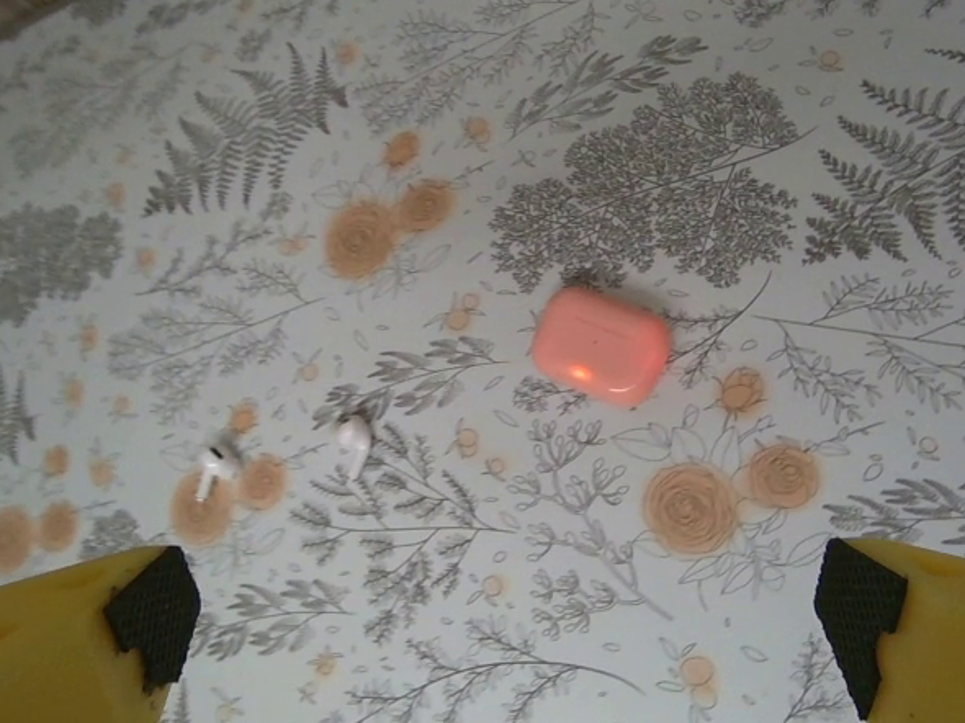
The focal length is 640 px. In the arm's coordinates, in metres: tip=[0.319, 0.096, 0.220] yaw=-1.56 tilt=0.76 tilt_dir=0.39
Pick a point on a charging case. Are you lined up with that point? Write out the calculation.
Charging case: pixel (599, 345)
Where the gripper would land if it went straight down: (658, 519)
Gap right in the picture ~ -0.017 m
Gap up in the picture ~ 0.074 m
Picture right, in the arm's axes = (cos(yaw), sin(yaw)) = (cos(-1.56), sin(-1.56)) = (0.011, -1.000)
Picture up, in the arm's axes = (-sin(yaw), cos(yaw)) = (1.000, 0.011)
Move = gap right * picture right + gap up * picture up = -0.017 * (0.011, -1.000) + 0.074 * (1.000, 0.011) = (0.074, 0.018) m
New position = tip + move = (0.319, 0.096) + (0.074, 0.018) = (0.393, 0.114) m
Distance to move = sqrt(0.074**2 + 0.018**2) = 0.076 m
Lined up (within 0.02 m)? 0.076 >= 0.02, so no
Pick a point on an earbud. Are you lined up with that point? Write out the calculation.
Earbud: pixel (352, 432)
Where the gripper would land if it went straight down: (658, 519)
Gap right in the picture ~ -0.145 m
Gap up in the picture ~ 0.044 m
Picture right, in the arm's axes = (cos(yaw), sin(yaw)) = (cos(-1.56), sin(-1.56)) = (0.011, -1.000)
Picture up, in the arm's axes = (-sin(yaw), cos(yaw)) = (1.000, 0.011)
Move = gap right * picture right + gap up * picture up = -0.145 * (0.011, -1.000) + 0.044 * (1.000, 0.011) = (0.042, 0.145) m
New position = tip + move = (0.319, 0.096) + (0.042, 0.145) = (0.361, 0.241) m
Distance to move = sqrt(0.042**2 + 0.145**2) = 0.151 m
Lined up (within 0.02 m)? 0.151 >= 0.02, so no
